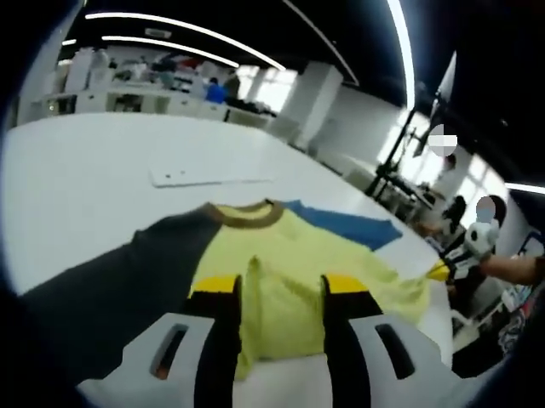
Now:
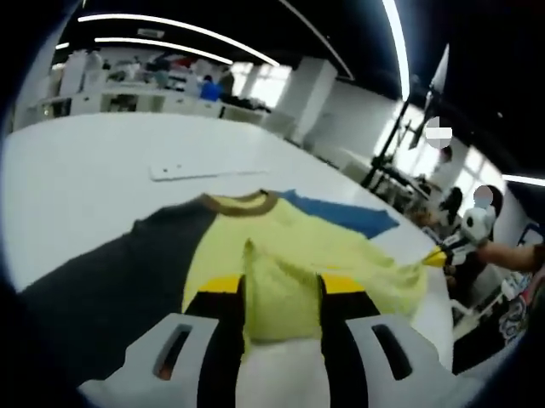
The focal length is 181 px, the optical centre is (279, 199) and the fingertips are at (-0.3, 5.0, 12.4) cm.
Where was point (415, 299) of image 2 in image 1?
[416, 313]
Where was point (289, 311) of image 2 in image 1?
[294, 329]
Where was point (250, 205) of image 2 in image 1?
[255, 215]
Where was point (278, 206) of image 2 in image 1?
[283, 217]
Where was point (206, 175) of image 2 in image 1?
[210, 182]
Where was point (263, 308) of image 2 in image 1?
[267, 326]
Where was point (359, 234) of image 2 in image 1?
[364, 246]
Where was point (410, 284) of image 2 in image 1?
[412, 299]
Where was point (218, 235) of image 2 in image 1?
[221, 247]
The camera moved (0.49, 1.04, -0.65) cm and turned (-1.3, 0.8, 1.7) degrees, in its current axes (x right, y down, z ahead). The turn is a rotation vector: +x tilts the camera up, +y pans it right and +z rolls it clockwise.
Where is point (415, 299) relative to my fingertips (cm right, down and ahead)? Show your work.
Match in image 1: (416, 313)
Lens distortion: too large to triangulate
Estimated depth ≈ 18.8 cm
Right of the camera ≈ 21.0 cm
Down from the camera ≈ 15.5 cm
Offset = (right, down, depth) − fingertips = (21.0, 15.5, 18.8) − (-0.3, 5.0, 12.4) = (21.3, 10.5, 6.4) cm
Is that point where the fingertips would close? no
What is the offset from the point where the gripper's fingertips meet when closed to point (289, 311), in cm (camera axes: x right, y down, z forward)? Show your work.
Match in image 1: (294, 329)
Lens distortion: too large to triangulate
Estimated depth ≈ 13.7 cm
Right of the camera ≈ 0.9 cm
Down from the camera ≈ 9.8 cm
Offset = (right, down, depth) − fingertips = (0.9, 9.8, 13.7) − (-0.3, 5.0, 12.4) = (1.2, 4.8, 1.3) cm
Is that point where the fingertips would close? no
